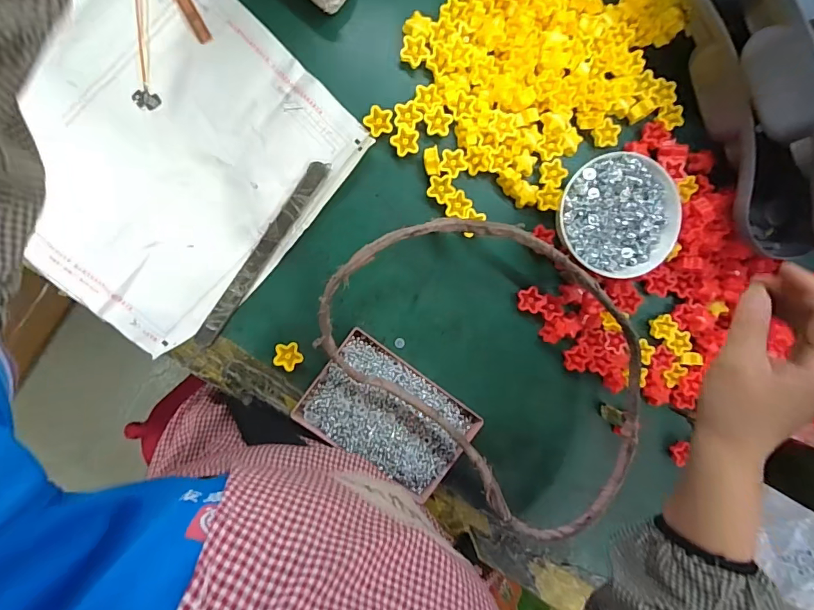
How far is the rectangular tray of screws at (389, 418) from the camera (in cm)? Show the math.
Opposite edges: (322, 369), (453, 465)
True span ≈ 16.0 cm
Apparent span = √((453 − 322)² + (465 − 369)²) = 162 px
Focal length ≈ 430 px
Distance = focal length × true span ÷ apparent span = 430 × 16.0 ÷ 162 = 42.5 cm
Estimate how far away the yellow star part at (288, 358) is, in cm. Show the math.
Opposite edges: (272, 358), (304, 358)
True span ≈ 3.0 cm
Apparent span = 304 − 272 = 32 px
Distance = focal length × true span ÷ apparent span = 430 × 3.0 ÷ 32 = 40.3 cm
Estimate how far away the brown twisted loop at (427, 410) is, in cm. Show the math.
Opposite edges: (357, 249), (618, 492)
True span ≈ 32.2 cm
Apparent span = √((618 − 357)² + (492 − 249)²) = 357 px
Distance = focal length × true span ÷ apparent span = 430 × 32.2 ÷ 357 = 38.8 cm
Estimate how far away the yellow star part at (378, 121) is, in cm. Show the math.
Opposite edges: (376, 104), (376, 138)
True span ≈ 3.1 cm
Apparent span = 138 − 104 = 34 px
Distance = focal length × true span ÷ apparent span = 430 × 3.1 ÷ 34 = 39.2 cm
